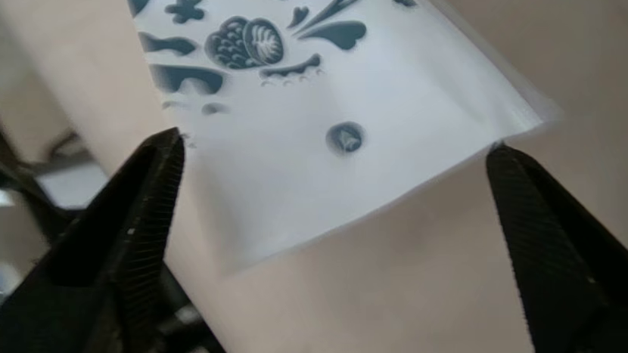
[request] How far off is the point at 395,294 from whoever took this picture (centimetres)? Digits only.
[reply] 24
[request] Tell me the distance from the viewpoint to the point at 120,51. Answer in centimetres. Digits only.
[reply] 26
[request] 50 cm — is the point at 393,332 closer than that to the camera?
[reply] Yes
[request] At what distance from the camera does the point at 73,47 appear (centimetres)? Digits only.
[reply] 26
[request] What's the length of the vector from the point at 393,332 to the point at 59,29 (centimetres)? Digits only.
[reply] 24
